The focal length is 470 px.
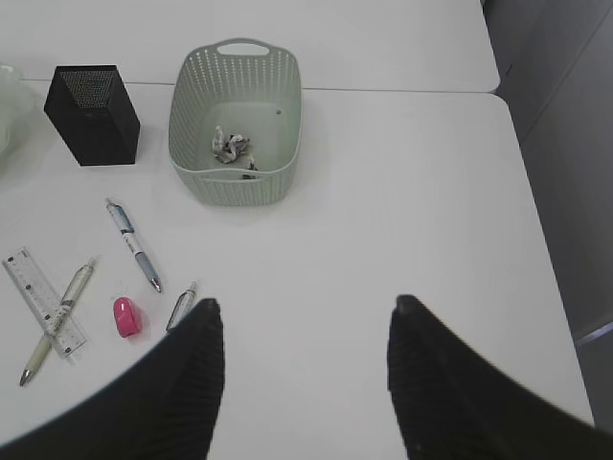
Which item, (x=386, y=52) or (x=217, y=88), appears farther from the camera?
(x=386, y=52)

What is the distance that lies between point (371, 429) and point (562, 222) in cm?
48.3

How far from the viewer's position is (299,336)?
523mm

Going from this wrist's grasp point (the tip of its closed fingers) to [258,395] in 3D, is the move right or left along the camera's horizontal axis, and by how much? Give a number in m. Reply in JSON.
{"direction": "left", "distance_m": 0.051}

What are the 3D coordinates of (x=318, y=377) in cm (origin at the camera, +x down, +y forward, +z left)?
(17.6, 50.2, -1.1)

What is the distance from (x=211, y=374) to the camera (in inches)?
4.10

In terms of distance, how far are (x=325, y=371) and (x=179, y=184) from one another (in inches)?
11.91

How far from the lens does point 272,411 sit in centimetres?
48.4

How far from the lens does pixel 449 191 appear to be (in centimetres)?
62.3

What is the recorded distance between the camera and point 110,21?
2.549 feet

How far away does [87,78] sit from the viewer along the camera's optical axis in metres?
0.59

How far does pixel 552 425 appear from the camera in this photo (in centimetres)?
6.7

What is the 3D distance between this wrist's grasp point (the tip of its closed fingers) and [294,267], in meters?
0.45

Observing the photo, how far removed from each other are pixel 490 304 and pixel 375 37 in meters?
0.47

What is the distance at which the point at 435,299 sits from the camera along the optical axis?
1.796 feet

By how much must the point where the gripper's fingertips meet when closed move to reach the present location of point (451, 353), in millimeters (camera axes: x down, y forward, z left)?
(1, -32, -28)

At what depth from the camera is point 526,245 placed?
584 mm

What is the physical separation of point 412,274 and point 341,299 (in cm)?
9.2

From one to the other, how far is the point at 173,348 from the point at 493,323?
512 mm

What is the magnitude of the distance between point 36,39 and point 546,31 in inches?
34.19

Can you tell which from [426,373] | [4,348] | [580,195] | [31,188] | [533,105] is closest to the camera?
[426,373]

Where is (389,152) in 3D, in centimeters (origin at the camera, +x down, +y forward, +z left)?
(-8.2, 65.4, -11.3)

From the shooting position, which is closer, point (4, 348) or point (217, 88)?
point (4, 348)

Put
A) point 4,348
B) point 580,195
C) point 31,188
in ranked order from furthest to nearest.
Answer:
point 580,195
point 31,188
point 4,348

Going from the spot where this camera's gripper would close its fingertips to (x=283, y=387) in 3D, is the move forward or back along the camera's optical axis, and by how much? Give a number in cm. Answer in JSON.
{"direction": "forward", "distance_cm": 37.5}

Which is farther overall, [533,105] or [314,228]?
[533,105]

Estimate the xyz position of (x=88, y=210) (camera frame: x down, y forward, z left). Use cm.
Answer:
(-0.2, 59.9, 27.8)
